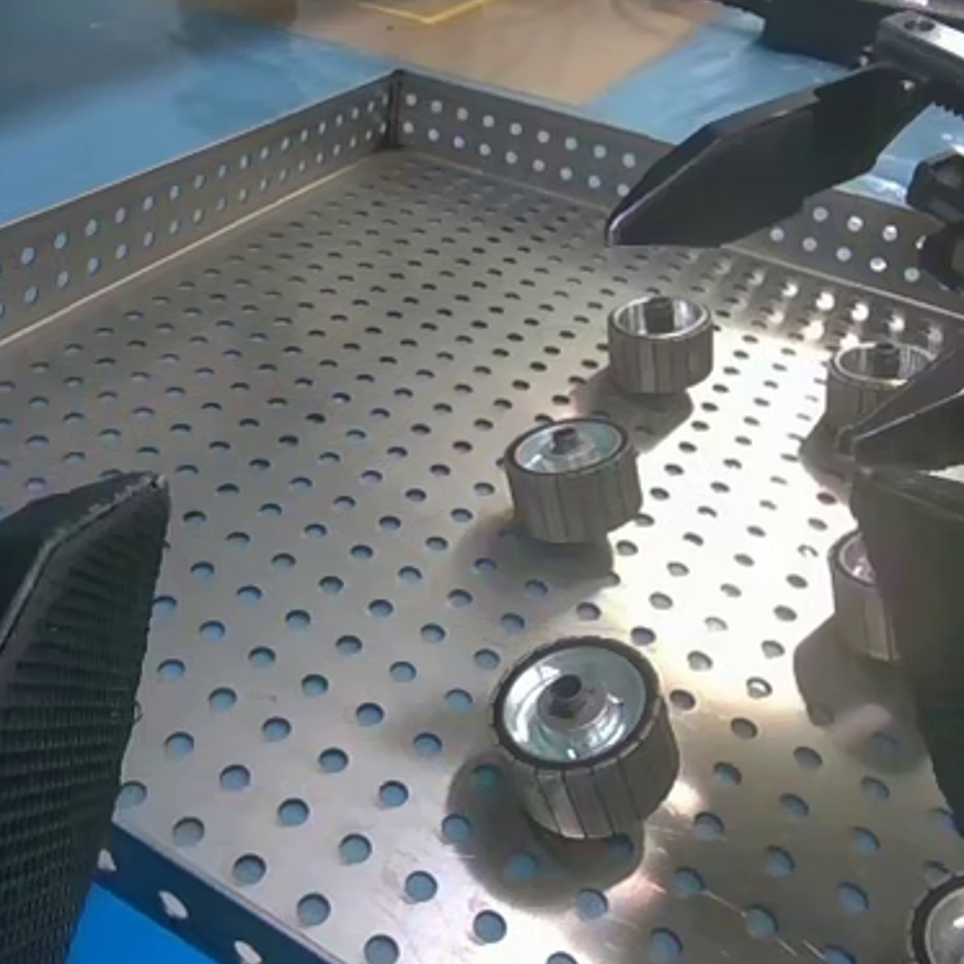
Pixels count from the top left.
**Teleop here, how wide is the rollers @ <577, 479> so I can set the jaws (cm)?**
3.3 centimetres

